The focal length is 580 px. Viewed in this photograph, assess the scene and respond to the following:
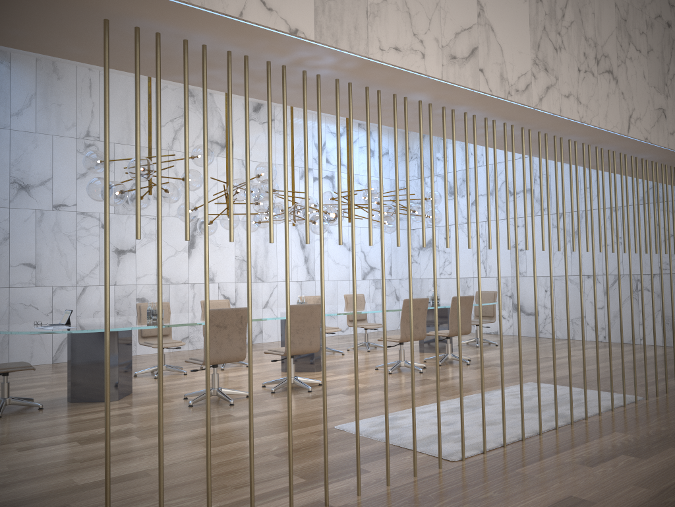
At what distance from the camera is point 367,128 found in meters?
3.61

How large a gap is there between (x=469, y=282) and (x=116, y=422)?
31.2ft

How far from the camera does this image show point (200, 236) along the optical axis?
11261 mm

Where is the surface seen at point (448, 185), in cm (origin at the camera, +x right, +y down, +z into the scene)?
(264, -161, 1390)

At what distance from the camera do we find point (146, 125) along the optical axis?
10.7 meters

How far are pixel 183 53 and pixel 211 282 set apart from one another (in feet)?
28.9

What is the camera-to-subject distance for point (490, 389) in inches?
259

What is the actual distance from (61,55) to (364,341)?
26.6ft

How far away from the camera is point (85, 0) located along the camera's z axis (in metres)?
2.55

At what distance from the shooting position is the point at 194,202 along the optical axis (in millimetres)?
11212

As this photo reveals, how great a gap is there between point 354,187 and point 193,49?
10.8m

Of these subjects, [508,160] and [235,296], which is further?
[508,160]

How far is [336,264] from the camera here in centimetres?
1336

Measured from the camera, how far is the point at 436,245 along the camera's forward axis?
14163 millimetres

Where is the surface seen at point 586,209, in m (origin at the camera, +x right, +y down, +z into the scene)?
(2.24, -0.39, 5.26)

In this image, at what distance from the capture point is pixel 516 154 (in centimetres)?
1247

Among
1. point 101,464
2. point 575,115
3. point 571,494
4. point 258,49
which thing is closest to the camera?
point 258,49

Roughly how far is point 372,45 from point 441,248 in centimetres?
1104

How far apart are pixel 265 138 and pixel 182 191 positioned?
227 centimetres

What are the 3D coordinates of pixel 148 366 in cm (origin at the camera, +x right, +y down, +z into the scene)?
(-289, 173, 893)

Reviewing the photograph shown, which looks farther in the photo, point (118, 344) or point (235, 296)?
point (235, 296)

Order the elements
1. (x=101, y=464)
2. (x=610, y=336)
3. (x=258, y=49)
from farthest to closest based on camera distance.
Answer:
(x=610, y=336)
(x=101, y=464)
(x=258, y=49)

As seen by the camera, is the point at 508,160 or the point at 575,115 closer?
the point at 575,115
